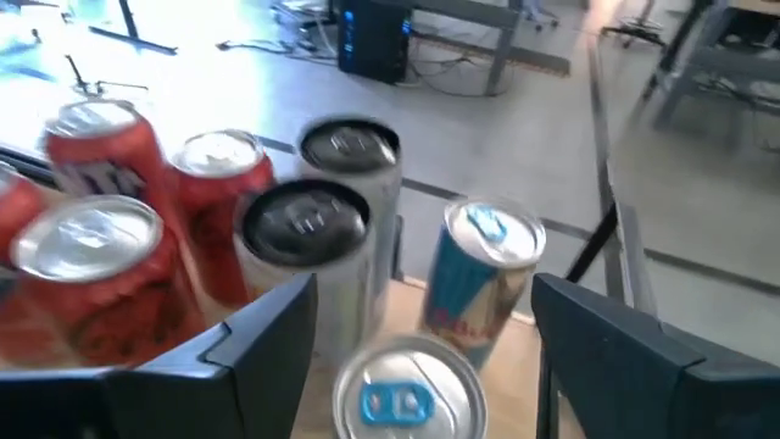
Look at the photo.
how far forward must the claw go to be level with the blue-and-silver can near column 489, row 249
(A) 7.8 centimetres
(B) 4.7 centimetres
(A)
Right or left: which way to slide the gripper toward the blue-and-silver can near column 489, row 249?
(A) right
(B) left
(A)
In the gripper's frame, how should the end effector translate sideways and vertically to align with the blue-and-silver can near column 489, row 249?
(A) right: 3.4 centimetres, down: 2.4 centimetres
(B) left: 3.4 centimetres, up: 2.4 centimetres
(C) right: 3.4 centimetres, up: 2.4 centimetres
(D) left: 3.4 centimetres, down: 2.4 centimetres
(A)
